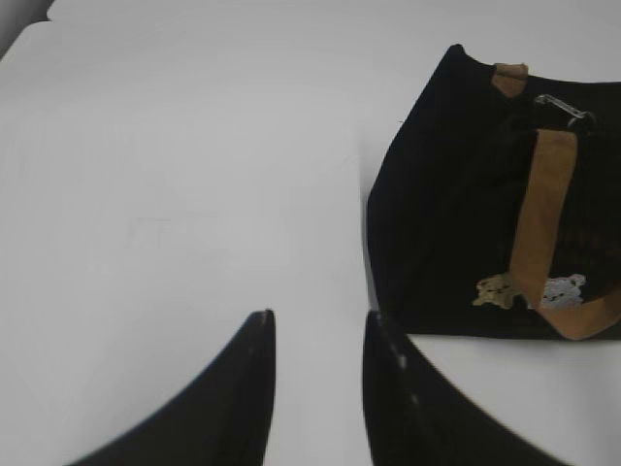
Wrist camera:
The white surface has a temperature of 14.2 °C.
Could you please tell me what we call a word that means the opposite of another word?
An antonym
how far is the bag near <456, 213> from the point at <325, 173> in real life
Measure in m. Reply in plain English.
A straight line from the point at <325, 173> to the bag near <456, 213> would be 0.237 meters long.
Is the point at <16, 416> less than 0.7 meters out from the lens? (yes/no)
Yes
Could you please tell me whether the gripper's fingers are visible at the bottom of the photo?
Yes, two dark fingers are visible at the bottom.
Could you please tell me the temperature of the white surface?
14.2 °C
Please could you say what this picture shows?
A black fabric-like item with brown parts lies on a plain white surface, with two dark gripper fingers in the foreground.
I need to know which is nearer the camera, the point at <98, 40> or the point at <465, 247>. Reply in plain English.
Comparing the point at <98, 40> and the point at <465, 247>, the smaller distance from the camera belongs to the point at <465, 247>.
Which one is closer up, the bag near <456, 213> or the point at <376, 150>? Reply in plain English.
Checking the bag near <456, 213> against the point at <376, 150>, the one with less depth is the bag near <456, 213>.
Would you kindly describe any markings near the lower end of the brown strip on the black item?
There are small splotchy patches, one tan and one whitish, on either side of the strip.
